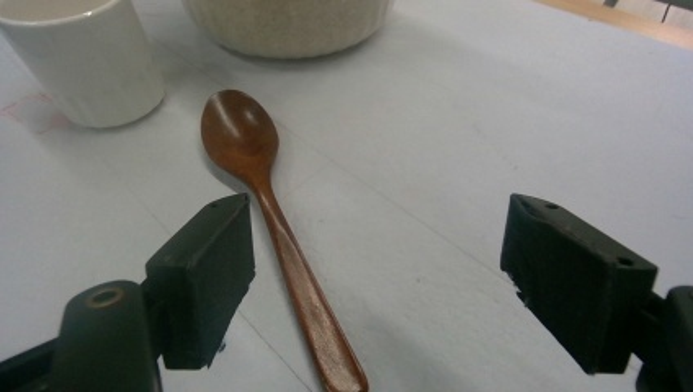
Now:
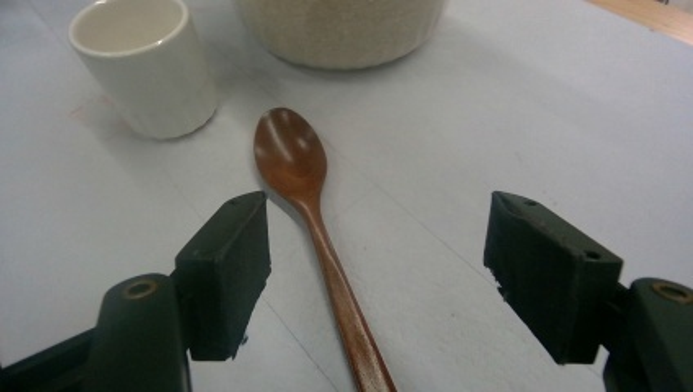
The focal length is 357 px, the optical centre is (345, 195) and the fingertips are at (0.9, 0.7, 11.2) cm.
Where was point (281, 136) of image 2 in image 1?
[231, 118]
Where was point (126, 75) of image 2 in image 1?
[54, 49]
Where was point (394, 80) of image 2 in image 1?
[349, 67]
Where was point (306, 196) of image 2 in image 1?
[256, 173]
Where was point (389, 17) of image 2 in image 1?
out of view
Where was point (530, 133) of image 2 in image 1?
[487, 108]
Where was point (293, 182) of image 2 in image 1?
[243, 161]
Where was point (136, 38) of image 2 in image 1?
[64, 10]
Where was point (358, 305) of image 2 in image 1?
[314, 278]
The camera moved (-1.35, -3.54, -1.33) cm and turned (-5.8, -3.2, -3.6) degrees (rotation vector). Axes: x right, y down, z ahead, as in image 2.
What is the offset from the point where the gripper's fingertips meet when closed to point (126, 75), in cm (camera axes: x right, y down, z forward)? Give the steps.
Same point in image 1: (54, 49)
Lens distortion: small
Corrected for the turn = (54, 49) rotated by (5.8, 3.2, 3.6) degrees = (83, -6)
Shift in y = -6 - 75 = -81 px
Pixels from centre = -6 - 195 = -201 px
Depth = (focal length · move down - pixels from centre · move ahead) / shift = (357 · (-3.54) - (-201) · (-1.33)) / (-81) = (-1263.78 - 267.33) / (-81) = -1531.11 / (-81) = 18.9 cm
Right of the camera = (x - centre x) · depth / focal length = (126 - 345) · 18.9 / 357 = -11.6 cm
Down from the camera = (y - centre y) · depth / focal length = (75 - 195) · 18.9 / 357 = -6.4 cm
From the fingertips = (right, down, depth) - fingertips = (-11.6, -6.4, 18.9) - (0.9, 0.7, 11.2) = (-12.5, -7.1, 7.7) cm
If I closed now, would that point be between the fingertips? no
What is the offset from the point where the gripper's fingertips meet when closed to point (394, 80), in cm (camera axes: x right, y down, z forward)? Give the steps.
Same point in image 1: (349, 67)
Lens distortion: small
Corrected for the turn = (349, 67) rotated by (5.8, 3.2, 3.6) degrees = (379, 25)
Shift in y = 25 - 80 = -55 px
Pixels from centre = 25 - 195 = -170 px
Depth = (focal length · move down - pixels from centre · move ahead) / shift = (357 · (-3.54) - (-170) · (-1.33)) / (-55) = (-1263.78 - 226.1) / (-55) = -1489.88 / (-55) = 27.1 cm
Right of the camera = (x - centre x) · depth / focal length = (394 - 345) · 27.1 / 357 = 3.7 cm
Down from the camera = (y - centre y) · depth / focal length = (80 - 195) · 27.1 / 357 = -8.7 cm
From the fingertips = (right, down, depth) - fingertips = (3.7, -8.7, 27.1) - (0.9, 0.7, 11.2) = (2.8, -9.4, 15.9) cm
If I closed now, would that point be between the fingertips? no
